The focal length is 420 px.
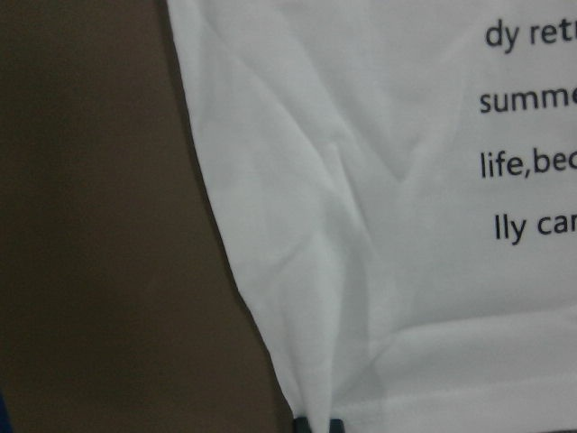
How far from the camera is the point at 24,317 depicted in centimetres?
14.8

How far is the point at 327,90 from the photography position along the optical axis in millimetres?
146

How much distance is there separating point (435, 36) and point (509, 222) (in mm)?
71

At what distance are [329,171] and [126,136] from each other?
0.071 m

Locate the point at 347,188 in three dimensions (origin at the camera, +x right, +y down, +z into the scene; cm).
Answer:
(2.1, -1.1, 14.8)

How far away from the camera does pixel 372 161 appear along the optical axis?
5.84 inches

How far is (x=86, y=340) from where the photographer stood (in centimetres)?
15.0

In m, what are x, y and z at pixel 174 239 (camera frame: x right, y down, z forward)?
(-0.040, 0.007, 0.148)

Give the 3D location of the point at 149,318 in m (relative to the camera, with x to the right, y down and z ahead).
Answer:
(-0.050, 0.036, 0.150)

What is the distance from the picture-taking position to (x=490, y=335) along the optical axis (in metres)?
0.156

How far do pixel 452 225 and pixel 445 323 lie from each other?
0.119 feet

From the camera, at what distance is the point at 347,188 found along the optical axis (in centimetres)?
14.8

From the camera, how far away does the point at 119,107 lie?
0.472 ft

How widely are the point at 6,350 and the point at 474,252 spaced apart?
0.171 meters

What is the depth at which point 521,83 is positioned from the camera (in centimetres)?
14.7

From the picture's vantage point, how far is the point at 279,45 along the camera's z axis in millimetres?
144

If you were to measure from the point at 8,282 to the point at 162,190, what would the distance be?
63 millimetres
